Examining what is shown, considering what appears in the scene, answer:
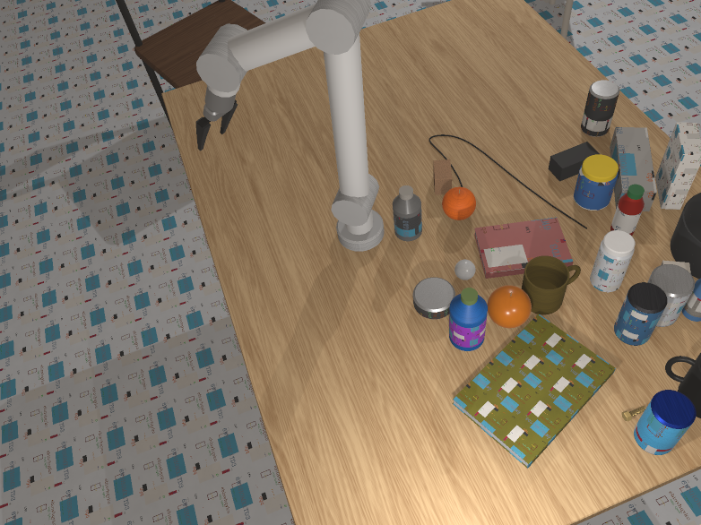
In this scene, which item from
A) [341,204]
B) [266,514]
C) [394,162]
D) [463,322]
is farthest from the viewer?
[266,514]

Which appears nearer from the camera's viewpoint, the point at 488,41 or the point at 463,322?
the point at 463,322

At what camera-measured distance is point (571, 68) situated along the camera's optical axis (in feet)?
5.609

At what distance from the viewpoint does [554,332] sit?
4.011 ft

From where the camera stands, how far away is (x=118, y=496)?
1847mm

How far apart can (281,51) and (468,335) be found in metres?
0.604

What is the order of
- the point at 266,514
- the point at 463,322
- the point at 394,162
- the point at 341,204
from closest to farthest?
the point at 463,322 → the point at 341,204 → the point at 394,162 → the point at 266,514

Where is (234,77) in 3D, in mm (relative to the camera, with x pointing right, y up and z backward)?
(-198, 316, -1094)

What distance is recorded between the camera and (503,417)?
1134mm

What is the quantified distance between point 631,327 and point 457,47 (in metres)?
0.998

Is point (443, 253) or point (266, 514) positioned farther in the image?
point (266, 514)

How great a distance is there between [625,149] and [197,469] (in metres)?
1.431

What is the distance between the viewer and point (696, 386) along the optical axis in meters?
1.073

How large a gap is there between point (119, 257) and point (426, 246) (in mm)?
1427

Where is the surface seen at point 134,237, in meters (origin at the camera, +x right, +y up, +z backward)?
(-0.827, 0.094, -2.446)

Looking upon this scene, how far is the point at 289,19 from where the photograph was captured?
40.13 inches

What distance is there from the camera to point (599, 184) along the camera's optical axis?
4.412 ft

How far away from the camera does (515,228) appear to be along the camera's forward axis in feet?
4.538

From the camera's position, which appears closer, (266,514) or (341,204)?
(341,204)

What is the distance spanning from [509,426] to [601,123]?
792 mm

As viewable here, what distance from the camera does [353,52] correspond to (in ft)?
3.393

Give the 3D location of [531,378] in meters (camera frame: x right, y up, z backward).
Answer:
(0.330, -0.212, -1.172)

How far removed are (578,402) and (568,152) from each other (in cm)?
61.0
